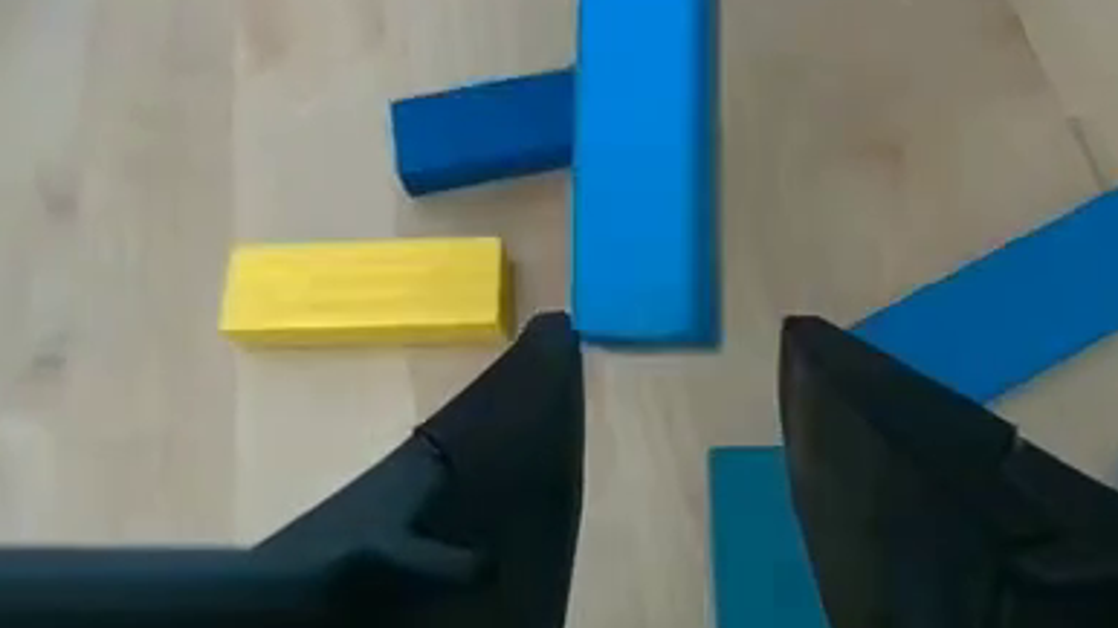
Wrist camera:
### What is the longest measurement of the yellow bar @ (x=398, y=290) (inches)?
Estimated 2.9 in.

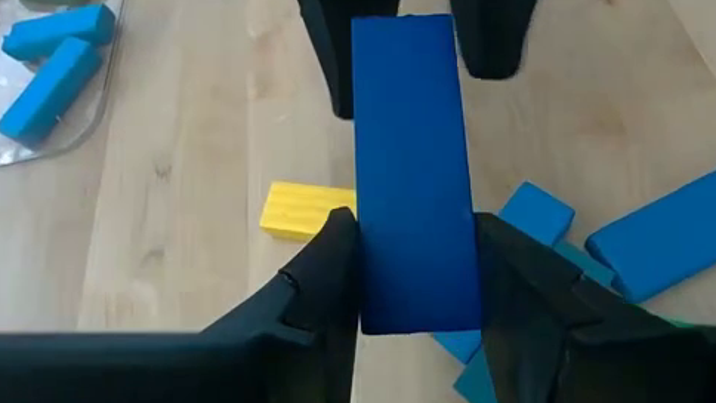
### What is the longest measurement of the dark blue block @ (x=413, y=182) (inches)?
Estimated 2.7 in.

